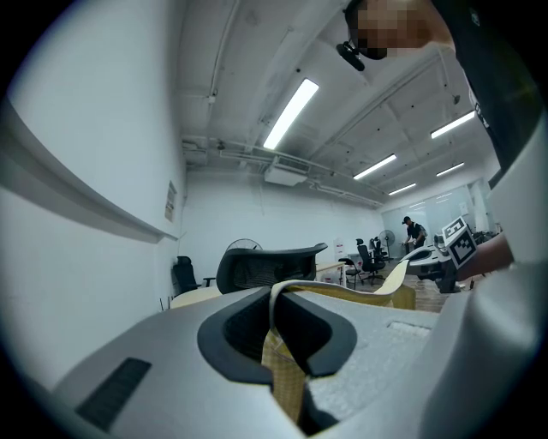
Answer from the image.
Along the viewing direction, how far away is pixel (235,104) in cm? The picture puts pixel (235,104) at a depth of 159 cm.
Based on this photo, what's the distance between pixel (322,117) and pixel (157,249) in cm? The distance from pixel (322,117) to pixel (157,249) is 359 cm.
Given pixel (202,118) and pixel (353,251), return the one farther from the camera. Comparing pixel (202,118) with pixel (353,251), the object at greater depth is pixel (353,251).
Report the depth value at pixel (318,197). [cm] Pixel (318,197) has a depth from the camera of 414 cm.
Between pixel (202,118) and pixel (318,197), what's the distance in cm? The segment joining pixel (202,118) and pixel (318,197) has a length of 373 cm.
Please report the distance between the lens and pixel (157,249). [cm] From the lens, pixel (157,249) is about 138 cm away.
Which is nearest the camera out of pixel (192,121) and pixel (322,117)? The nearer to the camera, of pixel (192,121) and pixel (322,117), is pixel (192,121).
